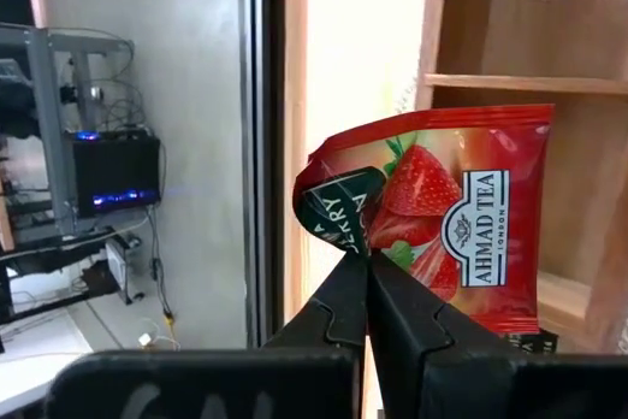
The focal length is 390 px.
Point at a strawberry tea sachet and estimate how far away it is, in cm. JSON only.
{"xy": [419, 184], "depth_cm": 10.3}
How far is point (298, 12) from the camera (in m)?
0.262
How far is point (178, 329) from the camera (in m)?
2.845
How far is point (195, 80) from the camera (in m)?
2.069
